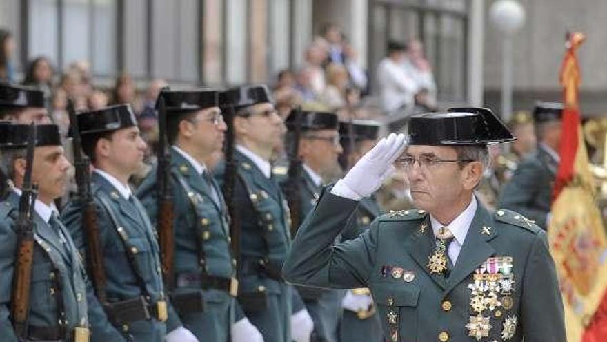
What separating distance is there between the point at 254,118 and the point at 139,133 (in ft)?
3.84

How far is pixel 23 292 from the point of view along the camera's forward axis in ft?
22.2

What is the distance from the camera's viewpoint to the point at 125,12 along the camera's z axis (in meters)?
19.2

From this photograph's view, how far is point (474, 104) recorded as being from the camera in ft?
111

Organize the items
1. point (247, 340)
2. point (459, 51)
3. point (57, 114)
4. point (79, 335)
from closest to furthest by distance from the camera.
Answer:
point (79, 335), point (247, 340), point (57, 114), point (459, 51)

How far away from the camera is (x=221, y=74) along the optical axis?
2173 centimetres

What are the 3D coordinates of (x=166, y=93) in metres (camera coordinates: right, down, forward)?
(-0.75, -0.43, 8.77)

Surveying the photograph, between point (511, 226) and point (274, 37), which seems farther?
point (274, 37)

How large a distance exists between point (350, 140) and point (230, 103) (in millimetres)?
1950

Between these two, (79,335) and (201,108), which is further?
(201,108)

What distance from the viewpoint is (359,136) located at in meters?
11.2

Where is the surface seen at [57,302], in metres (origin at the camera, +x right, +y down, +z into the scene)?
(-1.08, 0.58, 6.97)

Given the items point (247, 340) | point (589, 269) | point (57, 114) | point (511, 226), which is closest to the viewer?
point (511, 226)

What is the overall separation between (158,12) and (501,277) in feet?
49.0

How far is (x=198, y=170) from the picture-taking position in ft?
28.4

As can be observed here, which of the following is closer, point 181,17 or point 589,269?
point 589,269

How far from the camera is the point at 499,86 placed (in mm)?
36469

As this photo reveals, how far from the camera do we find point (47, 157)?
7.34 metres

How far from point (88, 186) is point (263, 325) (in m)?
1.78

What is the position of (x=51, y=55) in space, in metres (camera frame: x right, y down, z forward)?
(-2.77, -1.26, 17.47)

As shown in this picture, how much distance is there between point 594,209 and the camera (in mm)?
10953

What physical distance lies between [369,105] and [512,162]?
4.73 metres

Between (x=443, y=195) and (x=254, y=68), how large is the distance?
17302 mm
